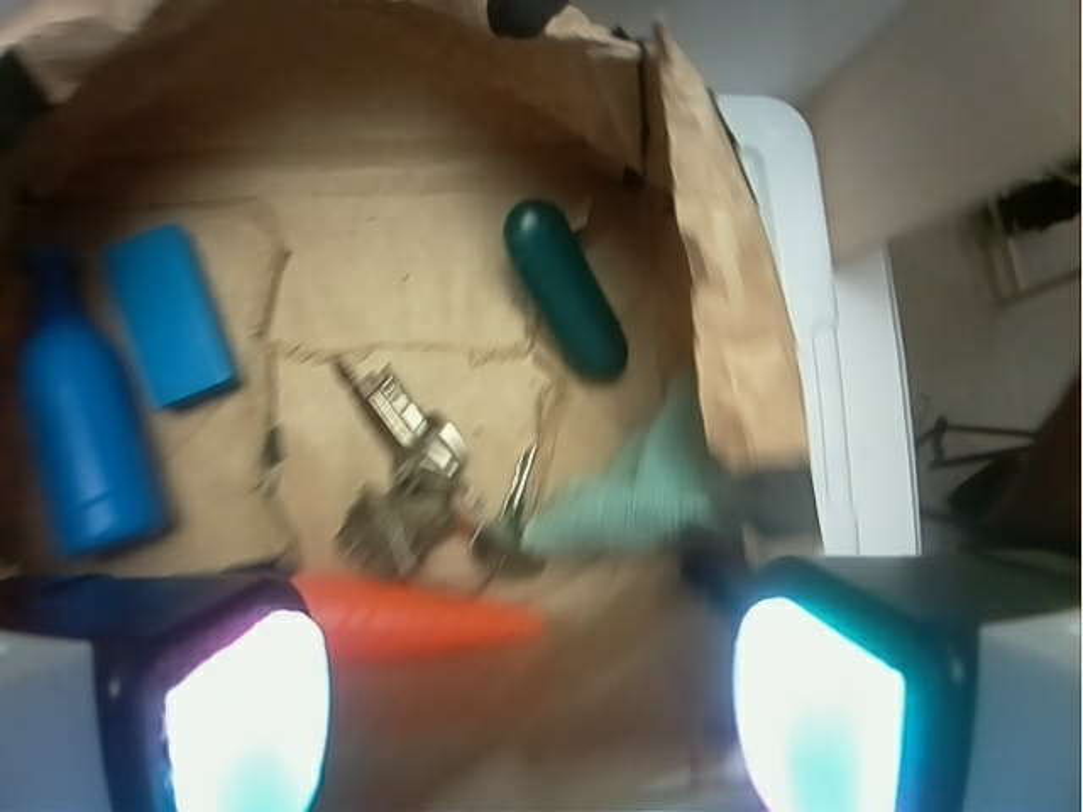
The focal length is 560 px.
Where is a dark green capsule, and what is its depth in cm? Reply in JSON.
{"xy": [567, 288], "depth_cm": 20.5}
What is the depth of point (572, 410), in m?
0.222
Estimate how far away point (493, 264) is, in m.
0.225
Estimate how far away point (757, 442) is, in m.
0.122
